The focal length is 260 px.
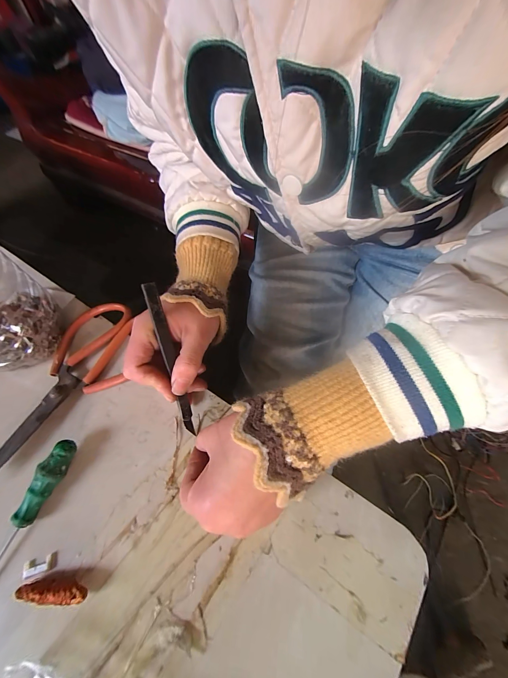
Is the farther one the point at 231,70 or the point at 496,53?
the point at 231,70

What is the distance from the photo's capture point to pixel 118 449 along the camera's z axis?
25.0 centimetres

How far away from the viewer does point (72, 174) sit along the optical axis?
0.883 m

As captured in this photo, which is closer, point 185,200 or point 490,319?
point 490,319

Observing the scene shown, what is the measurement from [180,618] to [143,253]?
1.060 m

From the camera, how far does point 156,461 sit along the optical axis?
9.66 inches

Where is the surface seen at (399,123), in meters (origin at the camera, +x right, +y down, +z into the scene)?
(0.067, -0.100, 0.122)

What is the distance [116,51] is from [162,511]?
0.344m

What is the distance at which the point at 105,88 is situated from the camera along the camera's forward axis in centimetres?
73.1

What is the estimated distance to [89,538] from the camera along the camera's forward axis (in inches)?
8.63

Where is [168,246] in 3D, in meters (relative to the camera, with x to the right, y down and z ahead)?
(-0.342, -0.371, 1.054)

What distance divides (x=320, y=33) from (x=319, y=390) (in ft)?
0.559

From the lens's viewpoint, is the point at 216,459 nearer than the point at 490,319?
No

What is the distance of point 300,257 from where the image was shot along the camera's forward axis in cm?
39.1

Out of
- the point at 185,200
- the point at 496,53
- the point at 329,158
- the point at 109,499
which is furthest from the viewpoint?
the point at 185,200

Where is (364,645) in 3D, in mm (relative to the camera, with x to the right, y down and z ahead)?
(78, 218, 187)

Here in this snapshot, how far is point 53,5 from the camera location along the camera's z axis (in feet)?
5.515

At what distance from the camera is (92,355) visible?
29.1 cm

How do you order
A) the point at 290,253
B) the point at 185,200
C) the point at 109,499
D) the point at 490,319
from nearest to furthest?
1. the point at 490,319
2. the point at 109,499
3. the point at 185,200
4. the point at 290,253

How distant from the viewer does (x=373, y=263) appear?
39.0 centimetres

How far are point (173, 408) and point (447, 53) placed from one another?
287mm

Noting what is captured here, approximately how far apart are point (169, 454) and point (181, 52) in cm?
30.5

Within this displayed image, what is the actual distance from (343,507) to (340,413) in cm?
12.9
